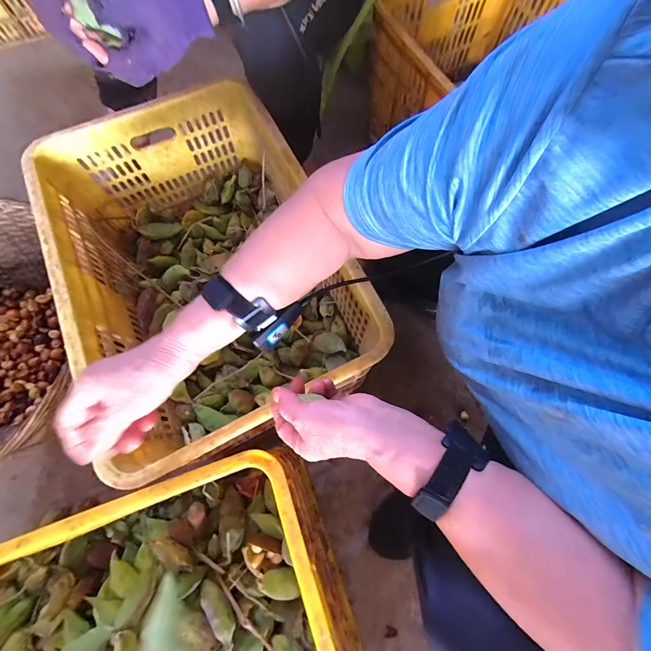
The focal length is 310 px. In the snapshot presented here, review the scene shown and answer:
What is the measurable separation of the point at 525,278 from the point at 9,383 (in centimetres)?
95.3

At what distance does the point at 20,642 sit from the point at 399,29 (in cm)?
122.7

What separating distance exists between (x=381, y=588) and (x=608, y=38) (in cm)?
79.5

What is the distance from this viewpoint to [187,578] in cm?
43.5

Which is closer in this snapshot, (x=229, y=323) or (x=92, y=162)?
(x=229, y=323)

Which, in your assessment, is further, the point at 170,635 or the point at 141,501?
the point at 141,501

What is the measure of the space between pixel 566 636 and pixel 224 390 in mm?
546

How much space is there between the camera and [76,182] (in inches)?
23.81

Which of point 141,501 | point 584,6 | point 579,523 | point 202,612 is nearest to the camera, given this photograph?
point 584,6

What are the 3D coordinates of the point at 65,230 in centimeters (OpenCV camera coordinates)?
(-42.6, -15.5, 51.2)

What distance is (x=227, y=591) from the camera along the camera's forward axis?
0.443 m

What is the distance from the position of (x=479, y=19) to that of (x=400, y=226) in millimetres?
964

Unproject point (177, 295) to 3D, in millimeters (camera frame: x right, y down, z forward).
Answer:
(-300, -60, 630)

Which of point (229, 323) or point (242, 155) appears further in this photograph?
point (242, 155)

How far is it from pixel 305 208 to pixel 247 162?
0.545m

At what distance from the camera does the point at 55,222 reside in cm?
49.5

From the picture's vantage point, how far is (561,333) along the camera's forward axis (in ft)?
0.668

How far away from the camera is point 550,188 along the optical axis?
151 millimetres

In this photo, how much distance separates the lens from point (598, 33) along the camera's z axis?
12.6cm

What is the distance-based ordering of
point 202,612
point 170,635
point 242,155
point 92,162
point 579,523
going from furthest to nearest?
point 242,155
point 92,162
point 202,612
point 170,635
point 579,523

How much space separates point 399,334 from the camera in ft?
2.411

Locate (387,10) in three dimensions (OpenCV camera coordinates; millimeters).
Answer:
(135, -676, 668)

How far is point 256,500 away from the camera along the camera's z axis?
1.627 feet
